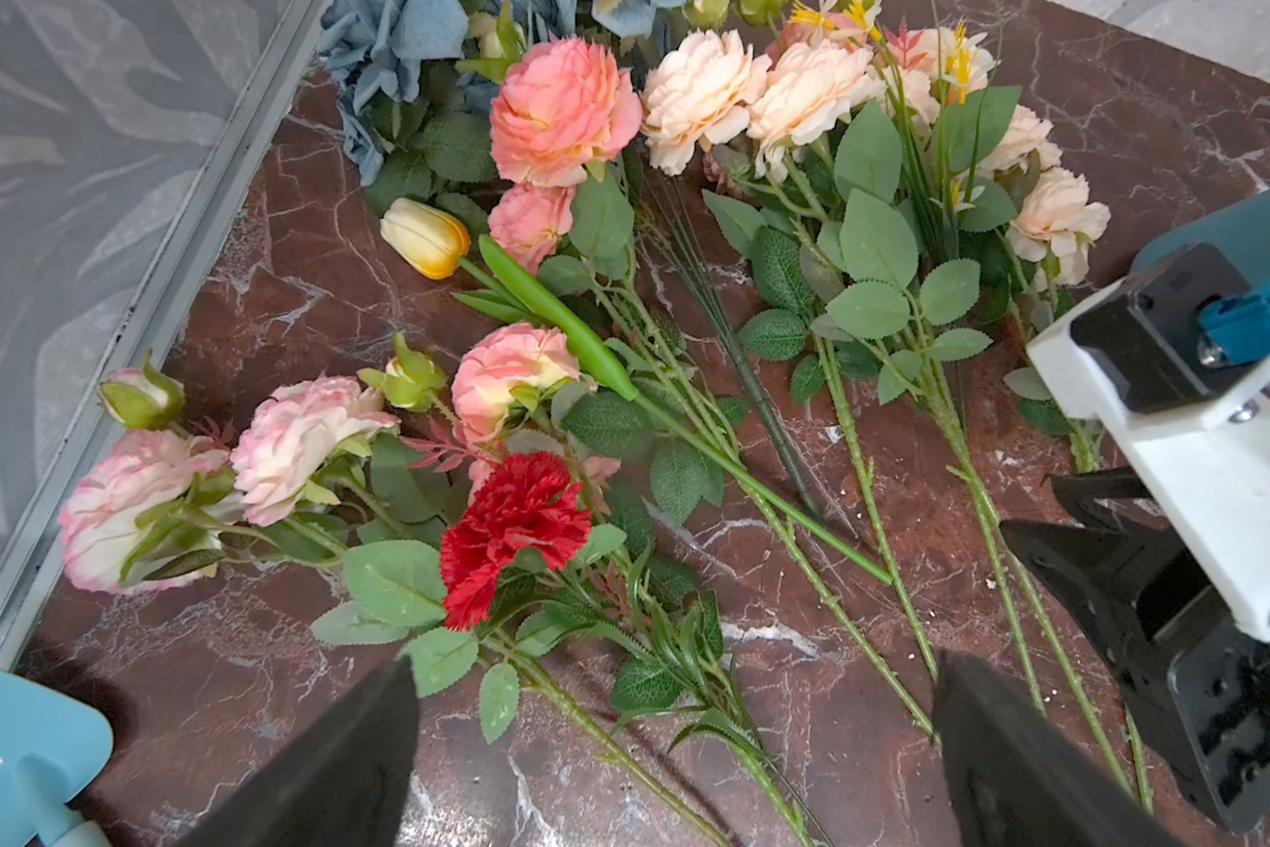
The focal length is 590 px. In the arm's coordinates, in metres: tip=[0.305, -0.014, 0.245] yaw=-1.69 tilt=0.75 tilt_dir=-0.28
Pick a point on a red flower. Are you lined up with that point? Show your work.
Red flower: pixel (526, 504)
Spot straight below the gripper: (616, 583)
Offset right in the image: about -0.040 m
Offset up in the image: about 0.033 m
Image right, in the arm's axes = (cos(yaw), sin(yaw)) = (cos(-1.69), sin(-1.69)) = (-0.119, -0.993)
Image up, in the arm's axes = (-sin(yaw), cos(yaw)) = (0.993, -0.119)
Move = offset right * image right + offset up * image up = -0.040 * (-0.119, -0.993) + 0.033 * (0.993, -0.119) = (0.038, 0.036) m
Goal = tip + move = (0.305, -0.014) + (0.038, 0.036) = (0.343, 0.022) m
Distance to move = sqrt(0.038^2 + 0.036^2) = 0.052 m
Lined up (within 0.02 m)? 0.052 >= 0.02, so no
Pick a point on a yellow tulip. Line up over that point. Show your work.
Yellow tulip: pixel (422, 232)
Spot straight below the gripper: (616, 583)
Offset right in the image: about -0.104 m
Offset up in the image: about 0.163 m
Image right, in the arm's axes = (cos(yaw), sin(yaw)) = (cos(-1.69), sin(-1.69)) = (-0.119, -0.993)
Image up, in the arm's axes = (-sin(yaw), cos(yaw)) = (0.993, -0.119)
Move = offset right * image right + offset up * image up = -0.104 * (-0.119, -0.993) + 0.163 * (0.993, -0.119) = (0.174, 0.084) m
Goal = tip + move = (0.305, -0.014) + (0.174, 0.084) = (0.479, 0.070) m
Distance to move = sqrt(0.174^2 + 0.084^2) = 0.193 m
Lined up to begin with (within 0.02 m)? 0.193 >= 0.02, so no
